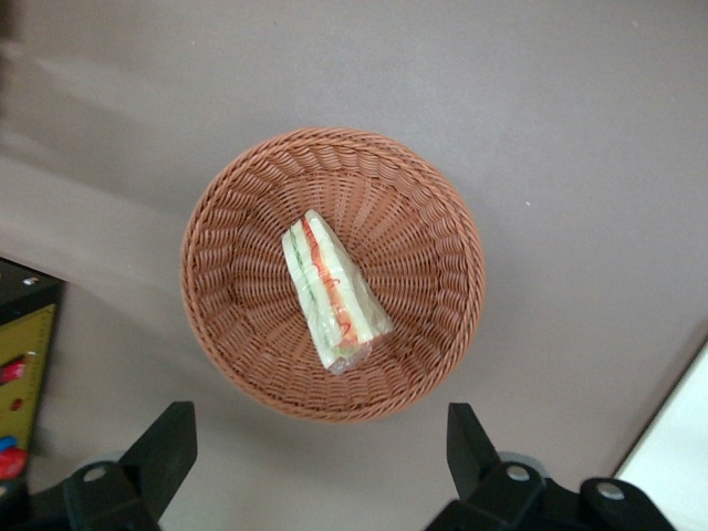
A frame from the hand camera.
- What's the minimum gripper opening that fits around the basket (cm)? Reply in plain English.
- I'd put it at 28.8 cm.
- The basket is how far from the camera (cm)? Reply in plain English.
- Somewhere near 43.1 cm.
